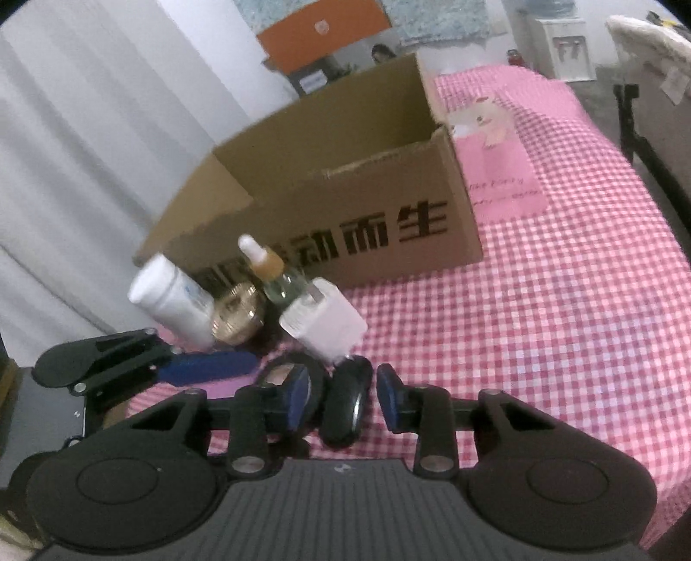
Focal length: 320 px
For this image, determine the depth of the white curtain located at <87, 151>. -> 811 millimeters
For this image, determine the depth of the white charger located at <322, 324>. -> 196 millimeters
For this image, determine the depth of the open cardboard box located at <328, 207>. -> 186 millimeters
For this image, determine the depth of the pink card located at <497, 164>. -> 259 millimeters
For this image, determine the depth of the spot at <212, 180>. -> 373 millimeters
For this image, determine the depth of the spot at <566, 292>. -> 166 millimeters
